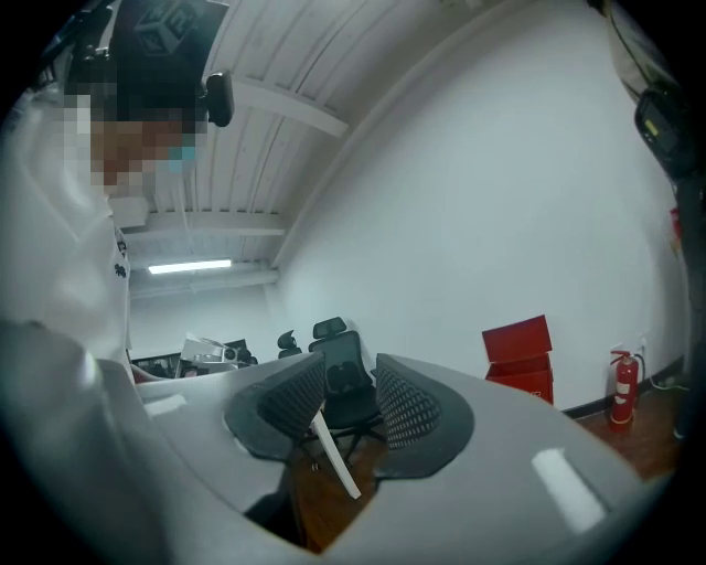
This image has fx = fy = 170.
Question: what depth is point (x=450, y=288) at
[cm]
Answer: 78.9 cm or so.

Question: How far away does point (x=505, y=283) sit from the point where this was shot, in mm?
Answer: Point (x=505, y=283) sits about 603 mm away.

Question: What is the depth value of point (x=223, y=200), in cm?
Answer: Estimated at 130.7 cm.

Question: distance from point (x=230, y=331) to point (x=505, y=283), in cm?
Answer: Just about 296.7 cm.

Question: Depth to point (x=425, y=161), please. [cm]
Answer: That's 81.0 cm.

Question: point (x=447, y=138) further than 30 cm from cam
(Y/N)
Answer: Y.

